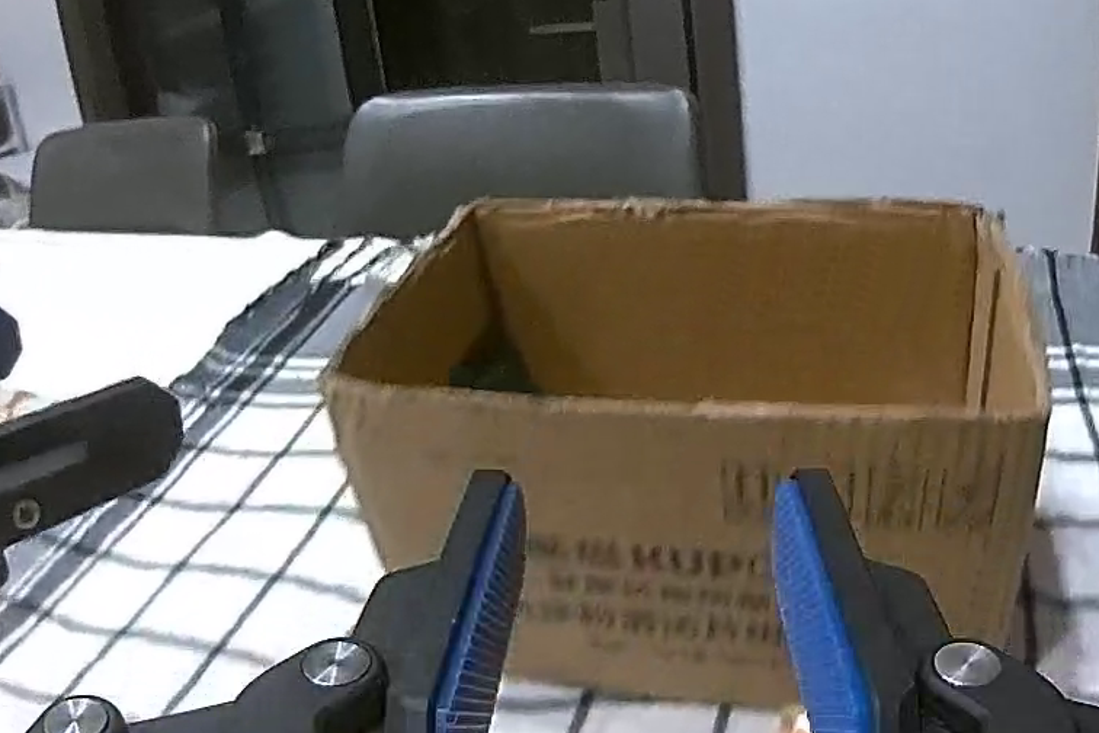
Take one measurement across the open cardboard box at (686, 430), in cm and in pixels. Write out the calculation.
Physical size: about 20.2 cm
Edges: (685, 701), (687, 200)
Apparent size = sqrt((687 - 685)^2 + (701 - 200)^2) = 501 px
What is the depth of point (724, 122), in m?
1.449
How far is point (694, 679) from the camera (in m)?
0.305
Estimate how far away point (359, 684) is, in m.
0.074
